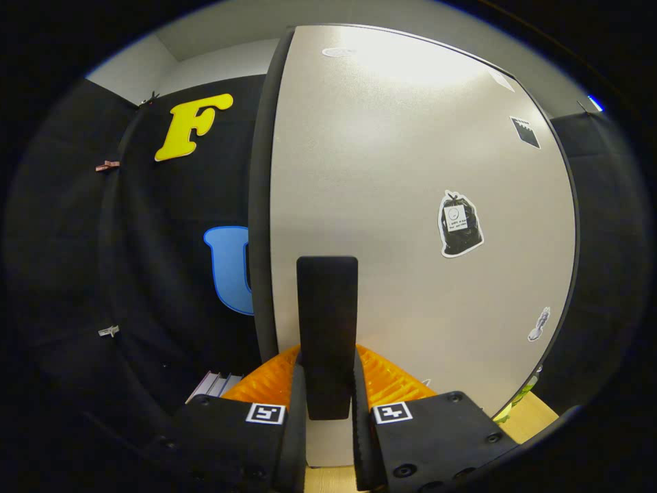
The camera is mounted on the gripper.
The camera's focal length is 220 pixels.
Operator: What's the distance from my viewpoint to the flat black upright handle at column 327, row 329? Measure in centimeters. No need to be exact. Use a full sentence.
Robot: The camera sees the flat black upright handle at column 327, row 329 at a depth of 11 cm.
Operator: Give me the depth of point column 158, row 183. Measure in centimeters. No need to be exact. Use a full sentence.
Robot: The z-distance from the camera to point column 158, row 183 is 51 cm.
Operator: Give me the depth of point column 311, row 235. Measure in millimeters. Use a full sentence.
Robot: The camera is separated from point column 311, row 235 by 141 mm.
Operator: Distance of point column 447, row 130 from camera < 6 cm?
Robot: No
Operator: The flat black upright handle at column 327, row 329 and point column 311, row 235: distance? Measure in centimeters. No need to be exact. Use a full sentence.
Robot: In the real scene, the flat black upright handle at column 327, row 329 and point column 311, row 235 are separated by 7 cm, point to point.
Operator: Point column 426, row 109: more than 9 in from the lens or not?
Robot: No
